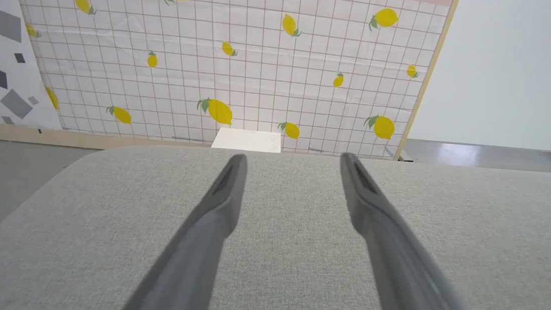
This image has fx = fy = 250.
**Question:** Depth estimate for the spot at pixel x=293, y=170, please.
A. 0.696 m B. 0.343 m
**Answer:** B.

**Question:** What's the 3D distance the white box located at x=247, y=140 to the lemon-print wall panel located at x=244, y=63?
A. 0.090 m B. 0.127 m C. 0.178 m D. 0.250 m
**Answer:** D.

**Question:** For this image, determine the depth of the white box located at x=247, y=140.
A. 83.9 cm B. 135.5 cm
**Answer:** A.

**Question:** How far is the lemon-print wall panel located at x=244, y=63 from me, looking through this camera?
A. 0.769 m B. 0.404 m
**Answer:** A.

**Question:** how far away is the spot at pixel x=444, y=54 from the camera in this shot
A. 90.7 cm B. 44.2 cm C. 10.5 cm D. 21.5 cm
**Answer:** A.

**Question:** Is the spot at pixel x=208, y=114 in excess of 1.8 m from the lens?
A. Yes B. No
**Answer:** B.

